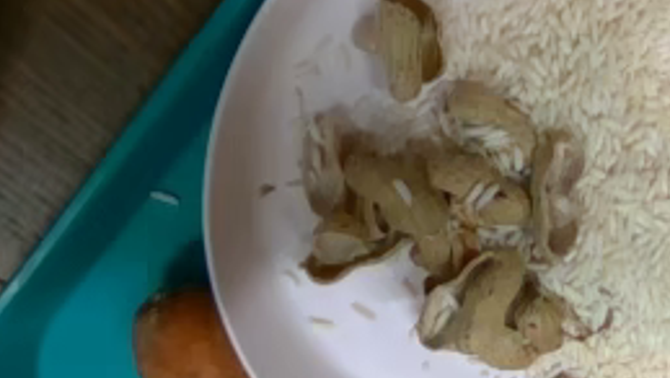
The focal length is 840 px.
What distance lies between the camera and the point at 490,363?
8.69 inches

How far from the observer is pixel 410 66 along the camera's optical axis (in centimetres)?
19.2

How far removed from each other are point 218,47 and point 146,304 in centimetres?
6.5

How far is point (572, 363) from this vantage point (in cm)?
22.6

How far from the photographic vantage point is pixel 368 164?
7.73 inches

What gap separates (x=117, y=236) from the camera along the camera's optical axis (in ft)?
0.723

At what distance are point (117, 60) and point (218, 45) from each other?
33 mm

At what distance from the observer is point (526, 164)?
0.196 metres

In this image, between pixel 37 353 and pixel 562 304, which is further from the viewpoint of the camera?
pixel 37 353

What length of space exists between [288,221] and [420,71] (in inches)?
2.02

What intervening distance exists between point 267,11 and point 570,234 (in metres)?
0.086

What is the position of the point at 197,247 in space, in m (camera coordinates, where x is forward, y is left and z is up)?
(0.222, 0.034, -0.015)

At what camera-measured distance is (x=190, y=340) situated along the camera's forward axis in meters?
0.204

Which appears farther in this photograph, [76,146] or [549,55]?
[76,146]

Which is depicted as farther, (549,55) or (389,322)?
(389,322)

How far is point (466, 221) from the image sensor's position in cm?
19.9

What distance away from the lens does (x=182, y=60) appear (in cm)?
19.0

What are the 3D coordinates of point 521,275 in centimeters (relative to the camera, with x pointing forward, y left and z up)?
(19.6, -4.5, -2.1)

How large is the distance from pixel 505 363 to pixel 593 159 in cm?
6.1

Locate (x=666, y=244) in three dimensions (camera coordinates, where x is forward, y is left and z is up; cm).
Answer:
(20.4, -8.4, -1.4)
